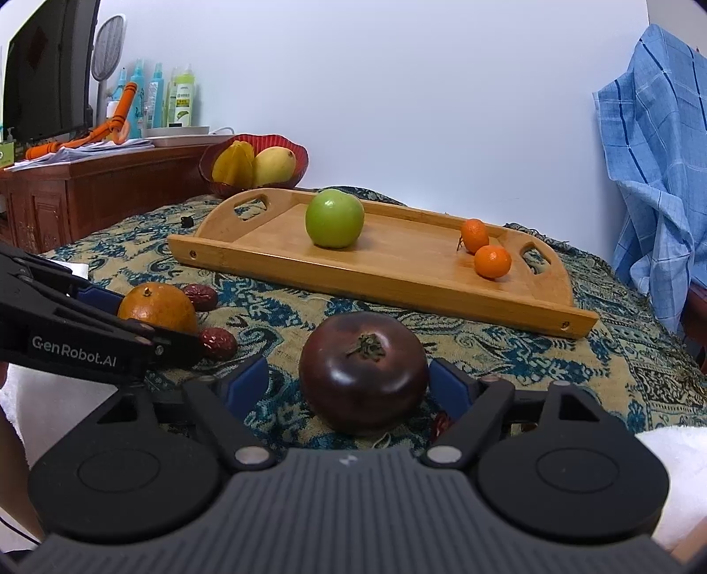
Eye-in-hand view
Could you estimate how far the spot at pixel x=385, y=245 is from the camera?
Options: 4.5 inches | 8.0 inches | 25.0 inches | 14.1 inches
14.1 inches
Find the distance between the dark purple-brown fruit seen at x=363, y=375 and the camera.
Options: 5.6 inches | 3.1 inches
5.6 inches
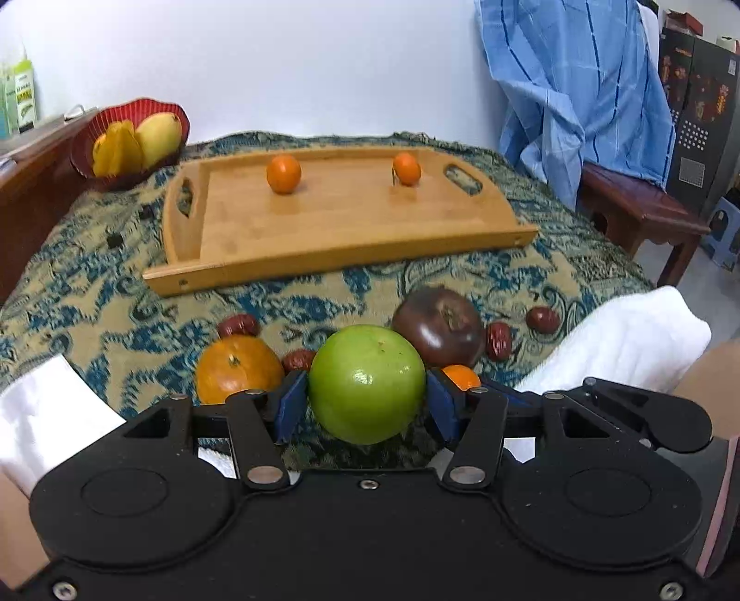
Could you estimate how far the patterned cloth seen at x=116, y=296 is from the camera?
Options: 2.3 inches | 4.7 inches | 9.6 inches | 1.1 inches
9.6 inches
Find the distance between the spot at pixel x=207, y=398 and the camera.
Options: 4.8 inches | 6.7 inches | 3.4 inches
6.7 inches
